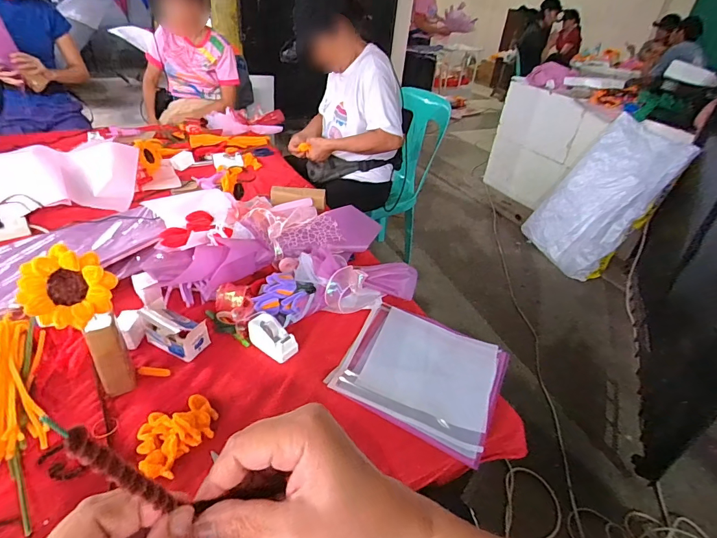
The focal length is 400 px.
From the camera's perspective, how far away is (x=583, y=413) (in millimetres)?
1376

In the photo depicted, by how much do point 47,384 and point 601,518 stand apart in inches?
51.66

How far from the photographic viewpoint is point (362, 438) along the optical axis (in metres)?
0.67

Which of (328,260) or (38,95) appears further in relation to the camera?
(38,95)

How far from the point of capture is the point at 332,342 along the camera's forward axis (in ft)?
2.66

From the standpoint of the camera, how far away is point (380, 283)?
37.47 inches

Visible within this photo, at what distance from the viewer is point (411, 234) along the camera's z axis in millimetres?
1976

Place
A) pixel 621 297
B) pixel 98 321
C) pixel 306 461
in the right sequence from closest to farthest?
pixel 306 461 < pixel 98 321 < pixel 621 297

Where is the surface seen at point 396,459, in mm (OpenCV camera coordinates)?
(62, 311, 649)

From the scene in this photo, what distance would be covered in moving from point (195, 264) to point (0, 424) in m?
0.38

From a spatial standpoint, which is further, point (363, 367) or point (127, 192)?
point (127, 192)

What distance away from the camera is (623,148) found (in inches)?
83.85

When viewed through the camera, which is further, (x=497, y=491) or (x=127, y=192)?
(x=127, y=192)

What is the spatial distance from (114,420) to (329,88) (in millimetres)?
1394

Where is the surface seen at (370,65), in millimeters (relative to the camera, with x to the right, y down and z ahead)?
(40, -675, 1324)

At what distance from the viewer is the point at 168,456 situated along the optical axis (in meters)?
0.61

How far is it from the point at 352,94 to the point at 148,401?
3.759ft

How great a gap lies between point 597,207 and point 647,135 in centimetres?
45.3

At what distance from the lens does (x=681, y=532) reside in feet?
3.38

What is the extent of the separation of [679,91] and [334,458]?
2.78m

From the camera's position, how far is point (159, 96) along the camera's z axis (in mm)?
2044

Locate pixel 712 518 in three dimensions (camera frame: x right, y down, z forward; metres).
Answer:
(0.952, 0.672, 1.071)

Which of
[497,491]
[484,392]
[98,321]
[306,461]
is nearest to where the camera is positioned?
[306,461]
